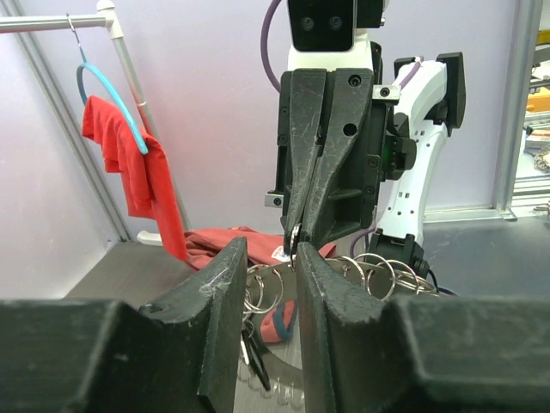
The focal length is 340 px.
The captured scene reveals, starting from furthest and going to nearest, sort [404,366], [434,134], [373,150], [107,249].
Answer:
[107,249] > [434,134] > [373,150] > [404,366]

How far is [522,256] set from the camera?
61.7 cm

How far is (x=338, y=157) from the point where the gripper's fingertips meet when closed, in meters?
0.068

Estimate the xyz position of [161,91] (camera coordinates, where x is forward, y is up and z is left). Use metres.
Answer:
(0.772, 0.268, 0.261)

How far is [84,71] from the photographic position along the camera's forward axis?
76.6 cm

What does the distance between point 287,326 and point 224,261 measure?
0.496m

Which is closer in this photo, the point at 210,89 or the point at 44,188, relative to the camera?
the point at 210,89

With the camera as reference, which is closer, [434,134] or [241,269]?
[241,269]

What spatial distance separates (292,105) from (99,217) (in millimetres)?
910

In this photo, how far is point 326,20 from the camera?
0.205 metres

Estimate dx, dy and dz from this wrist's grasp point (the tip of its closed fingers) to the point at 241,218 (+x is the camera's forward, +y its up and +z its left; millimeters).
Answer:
(764, -12, 90)

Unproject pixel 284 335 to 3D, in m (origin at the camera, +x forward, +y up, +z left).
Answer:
(0.546, -0.208, -0.016)

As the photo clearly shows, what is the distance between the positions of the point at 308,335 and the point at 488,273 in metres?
0.639

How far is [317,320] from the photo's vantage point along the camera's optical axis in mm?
73

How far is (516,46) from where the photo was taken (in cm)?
59.9

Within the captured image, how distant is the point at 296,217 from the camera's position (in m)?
0.167

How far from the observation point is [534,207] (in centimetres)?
72.8

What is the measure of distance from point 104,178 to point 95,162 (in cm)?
4.9

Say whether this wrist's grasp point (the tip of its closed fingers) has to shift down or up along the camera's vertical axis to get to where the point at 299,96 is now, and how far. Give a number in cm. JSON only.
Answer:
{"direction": "up", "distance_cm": 8.5}

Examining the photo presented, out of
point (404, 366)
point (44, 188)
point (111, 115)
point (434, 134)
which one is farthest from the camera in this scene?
point (44, 188)

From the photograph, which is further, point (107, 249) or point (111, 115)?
point (107, 249)

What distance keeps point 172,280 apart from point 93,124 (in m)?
0.377

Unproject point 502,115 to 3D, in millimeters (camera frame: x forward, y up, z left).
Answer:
(671, 186, -458)

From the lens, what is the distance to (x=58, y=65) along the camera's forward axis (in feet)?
2.626

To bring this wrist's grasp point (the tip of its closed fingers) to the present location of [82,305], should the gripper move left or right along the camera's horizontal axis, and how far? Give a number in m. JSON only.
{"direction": "left", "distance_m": 0.018}

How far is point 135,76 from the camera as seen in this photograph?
67.0 centimetres

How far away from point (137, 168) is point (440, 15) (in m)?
0.602
